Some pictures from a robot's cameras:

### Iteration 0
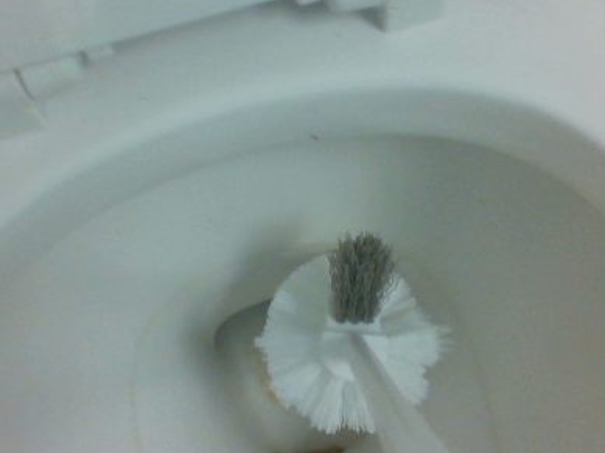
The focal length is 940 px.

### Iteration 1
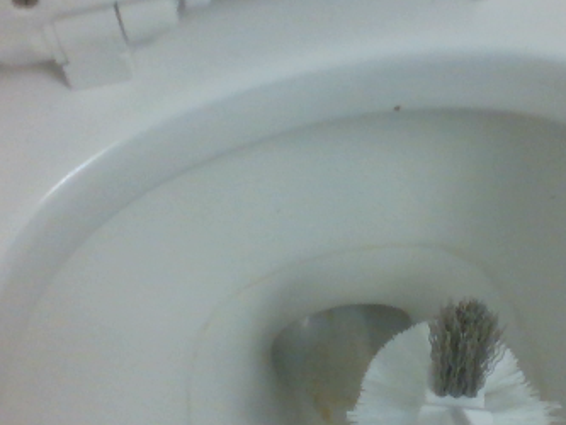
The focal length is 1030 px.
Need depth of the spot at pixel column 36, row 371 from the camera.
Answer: 14.7 inches
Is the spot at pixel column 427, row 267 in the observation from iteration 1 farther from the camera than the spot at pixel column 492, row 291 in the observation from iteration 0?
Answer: yes
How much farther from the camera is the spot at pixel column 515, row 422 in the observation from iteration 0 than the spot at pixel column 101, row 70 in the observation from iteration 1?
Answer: 4.4 inches
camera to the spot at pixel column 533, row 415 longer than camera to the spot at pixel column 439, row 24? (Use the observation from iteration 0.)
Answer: yes
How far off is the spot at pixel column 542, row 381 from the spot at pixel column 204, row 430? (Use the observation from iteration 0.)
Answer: 6.9 inches
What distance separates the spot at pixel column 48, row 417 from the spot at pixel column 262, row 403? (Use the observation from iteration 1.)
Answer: 6.6 inches
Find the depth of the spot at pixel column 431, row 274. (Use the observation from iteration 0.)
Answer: 18.2 inches
